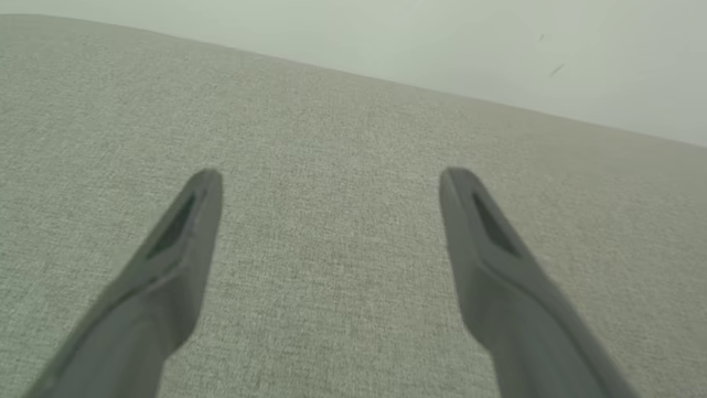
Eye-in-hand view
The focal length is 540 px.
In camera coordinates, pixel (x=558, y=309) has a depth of 7.6 cm.
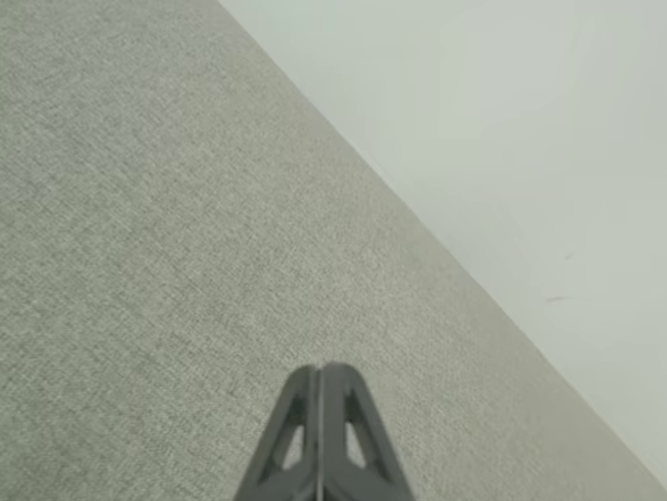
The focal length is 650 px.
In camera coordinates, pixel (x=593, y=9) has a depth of 55.4 cm.
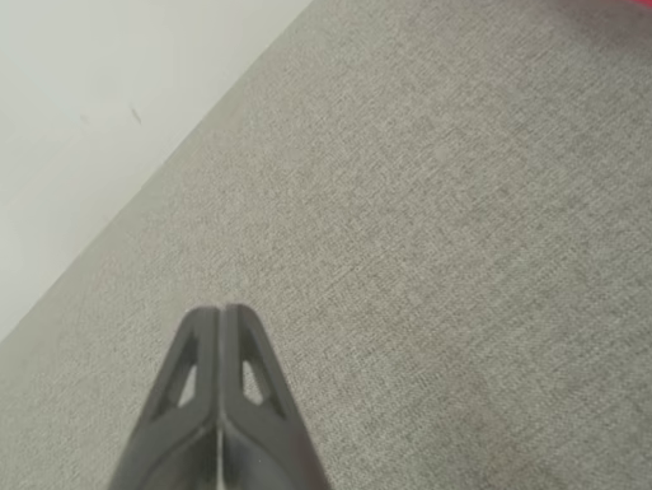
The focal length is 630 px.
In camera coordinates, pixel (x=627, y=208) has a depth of 18.7 cm.
